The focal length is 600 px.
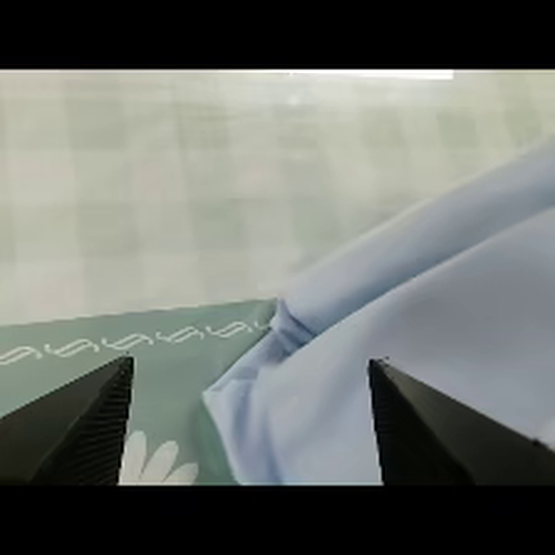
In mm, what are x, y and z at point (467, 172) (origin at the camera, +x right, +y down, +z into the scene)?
(180, -100, 515)

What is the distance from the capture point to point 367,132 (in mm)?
491

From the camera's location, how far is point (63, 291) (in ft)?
1.237

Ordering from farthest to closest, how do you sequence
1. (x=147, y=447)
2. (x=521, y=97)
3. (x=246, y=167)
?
1. (x=521, y=97)
2. (x=246, y=167)
3. (x=147, y=447)

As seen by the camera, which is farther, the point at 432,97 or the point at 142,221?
the point at 432,97

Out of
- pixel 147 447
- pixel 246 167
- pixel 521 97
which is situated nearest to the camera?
pixel 147 447

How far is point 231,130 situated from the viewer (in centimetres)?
44.9

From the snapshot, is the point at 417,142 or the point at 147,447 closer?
the point at 147,447

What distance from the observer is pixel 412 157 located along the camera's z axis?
49.9 cm

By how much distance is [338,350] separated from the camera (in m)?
0.425

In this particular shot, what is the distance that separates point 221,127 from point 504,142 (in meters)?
0.266

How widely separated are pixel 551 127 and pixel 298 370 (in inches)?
14.10

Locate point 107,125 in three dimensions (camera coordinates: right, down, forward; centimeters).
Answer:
(-10.6, -11.4, 41.7)

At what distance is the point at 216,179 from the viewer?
1.423ft

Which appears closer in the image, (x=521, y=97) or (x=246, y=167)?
(x=246, y=167)

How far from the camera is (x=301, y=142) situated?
467 mm

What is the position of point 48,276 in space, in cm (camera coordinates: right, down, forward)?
(-13.3, -0.7, 37.7)

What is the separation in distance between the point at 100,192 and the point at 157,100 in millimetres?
86

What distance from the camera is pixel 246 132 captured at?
45.2 cm

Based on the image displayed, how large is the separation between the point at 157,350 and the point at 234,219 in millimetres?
111

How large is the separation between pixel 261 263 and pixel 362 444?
145mm

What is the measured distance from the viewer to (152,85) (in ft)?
1.433

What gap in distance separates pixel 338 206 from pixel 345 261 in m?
0.045
